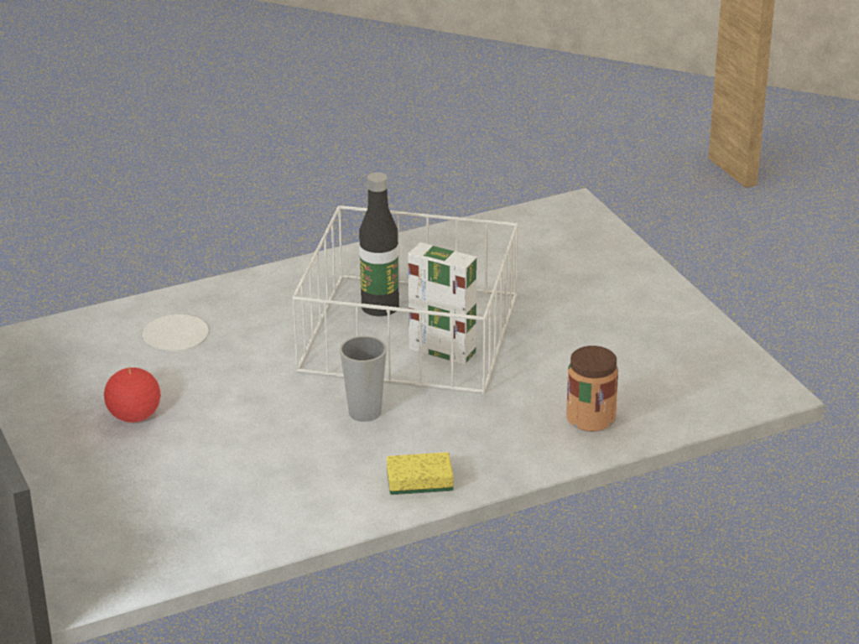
What's the z-distance of the jar seen at (592, 388) from the camera?
It's about 2.75 meters away.
How far do you reckon the bottle seen at (378, 251) is from the box seen at (442, 293)?
roughly 0.15 meters
How far off is the bottle seen at (378, 251) from whoever took this picture?
Roughly 2.99 meters.
I'm trying to figure out if point (447, 387) or point (813, 341) is closer to the camera. Which?
Point (447, 387), I think.
Distance from point (409, 302) to the sponge seen at (419, 473)?
Roughly 0.35 meters in a straight line.
What distance separates the sponge seen at (419, 473) from the camera?
2.67 meters from the camera.
How far off is the box seen at (442, 293) from whoever took this picture?
Close to 2.89 meters.
the depth at point (497, 345)?
Maybe 2.98 meters.
